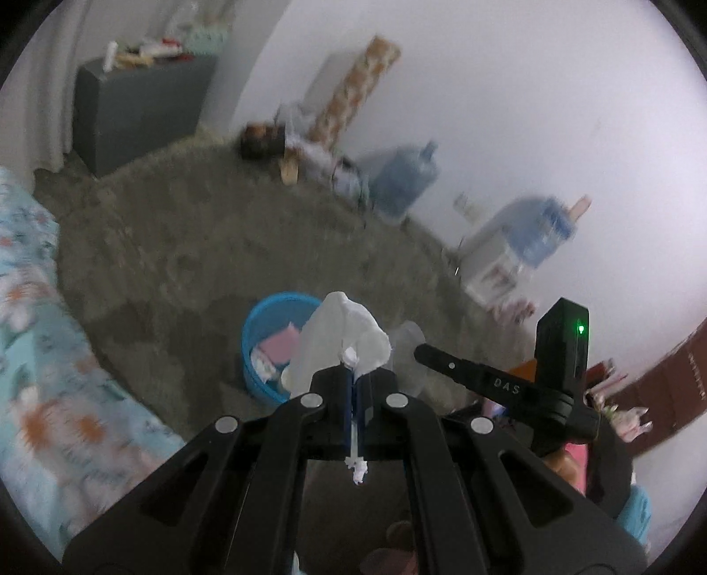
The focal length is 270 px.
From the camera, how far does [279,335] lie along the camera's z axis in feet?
1.956

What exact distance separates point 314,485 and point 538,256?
1.447 metres

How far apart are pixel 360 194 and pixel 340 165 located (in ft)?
0.611

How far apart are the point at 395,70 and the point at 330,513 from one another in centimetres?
184.1

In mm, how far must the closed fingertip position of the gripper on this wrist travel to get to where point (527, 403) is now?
131

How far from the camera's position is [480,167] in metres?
1.306

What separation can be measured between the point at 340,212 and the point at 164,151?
0.876 metres

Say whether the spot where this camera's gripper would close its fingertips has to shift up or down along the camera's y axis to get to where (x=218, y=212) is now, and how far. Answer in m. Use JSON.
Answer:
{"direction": "up", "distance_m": 0.282}

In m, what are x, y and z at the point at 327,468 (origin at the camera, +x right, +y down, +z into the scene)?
(-0.072, 0.480, 0.585)

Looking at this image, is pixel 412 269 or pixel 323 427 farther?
pixel 412 269

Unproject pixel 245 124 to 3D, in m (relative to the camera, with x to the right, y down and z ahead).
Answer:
(-0.557, -0.800, 1.134)

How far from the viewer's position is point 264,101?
1110mm

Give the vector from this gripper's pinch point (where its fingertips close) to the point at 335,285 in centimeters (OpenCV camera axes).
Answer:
(-6.9, -2.5, 83.5)

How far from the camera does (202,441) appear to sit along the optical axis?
0.189 feet

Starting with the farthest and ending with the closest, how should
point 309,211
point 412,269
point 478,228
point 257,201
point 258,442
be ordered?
point 478,228
point 412,269
point 309,211
point 257,201
point 258,442

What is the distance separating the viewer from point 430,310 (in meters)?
1.198

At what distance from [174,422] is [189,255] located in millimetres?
476

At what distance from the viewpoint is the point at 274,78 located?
1010 mm

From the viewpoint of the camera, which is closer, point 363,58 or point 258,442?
point 258,442

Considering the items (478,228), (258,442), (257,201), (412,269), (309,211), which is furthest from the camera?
(478,228)

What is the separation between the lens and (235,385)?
0.587m

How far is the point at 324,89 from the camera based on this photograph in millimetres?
1309

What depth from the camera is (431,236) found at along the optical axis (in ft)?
5.401

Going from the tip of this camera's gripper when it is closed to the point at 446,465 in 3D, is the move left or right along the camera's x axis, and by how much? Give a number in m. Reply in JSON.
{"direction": "right", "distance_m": 0.023}

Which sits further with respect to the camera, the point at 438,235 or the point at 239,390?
the point at 438,235

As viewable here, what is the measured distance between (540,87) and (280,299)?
158.7 cm

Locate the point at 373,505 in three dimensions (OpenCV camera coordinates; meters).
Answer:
(0.050, 0.619, 0.569)
